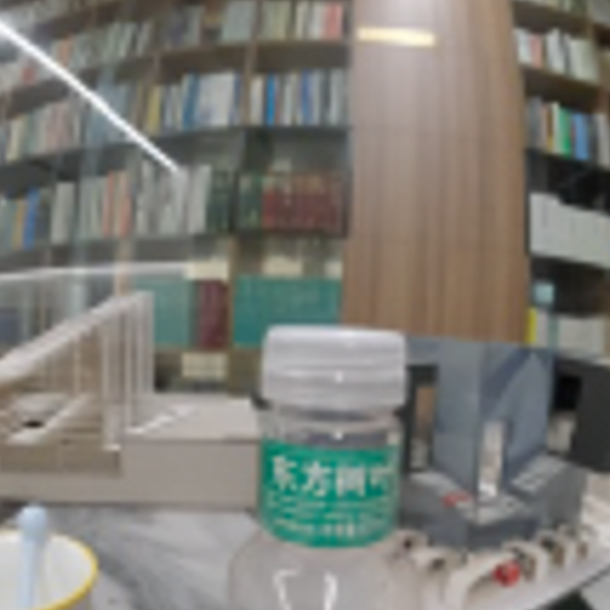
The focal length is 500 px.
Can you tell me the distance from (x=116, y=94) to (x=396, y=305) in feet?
5.51

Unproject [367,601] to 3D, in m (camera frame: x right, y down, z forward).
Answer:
(0.016, 0.076, 0.113)

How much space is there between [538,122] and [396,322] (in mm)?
1182

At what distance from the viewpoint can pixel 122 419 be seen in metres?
0.58

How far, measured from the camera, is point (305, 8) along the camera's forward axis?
6.977 feet

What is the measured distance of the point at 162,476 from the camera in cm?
53.1

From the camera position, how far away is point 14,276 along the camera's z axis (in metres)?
2.17

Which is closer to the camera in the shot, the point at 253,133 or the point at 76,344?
the point at 76,344

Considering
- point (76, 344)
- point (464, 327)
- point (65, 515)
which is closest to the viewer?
point (65, 515)

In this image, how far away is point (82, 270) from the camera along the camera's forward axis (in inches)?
83.77

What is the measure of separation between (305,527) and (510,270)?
6.697 ft

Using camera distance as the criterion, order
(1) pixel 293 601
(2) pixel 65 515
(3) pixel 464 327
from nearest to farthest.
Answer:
(1) pixel 293 601 → (2) pixel 65 515 → (3) pixel 464 327

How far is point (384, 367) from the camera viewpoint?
0.13m

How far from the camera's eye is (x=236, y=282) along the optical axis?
2.07 m

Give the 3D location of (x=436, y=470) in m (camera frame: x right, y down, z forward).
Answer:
(0.114, 0.139, 0.403)

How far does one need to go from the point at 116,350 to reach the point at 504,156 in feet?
6.33

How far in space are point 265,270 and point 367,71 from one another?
103.2 cm

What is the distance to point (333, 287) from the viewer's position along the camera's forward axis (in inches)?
80.85

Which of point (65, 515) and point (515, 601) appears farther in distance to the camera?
point (65, 515)

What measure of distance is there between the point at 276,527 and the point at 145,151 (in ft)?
7.50

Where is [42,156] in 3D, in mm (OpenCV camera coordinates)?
(-1298, -832, 2196)

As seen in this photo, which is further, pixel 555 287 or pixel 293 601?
pixel 555 287

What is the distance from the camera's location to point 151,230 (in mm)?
2112
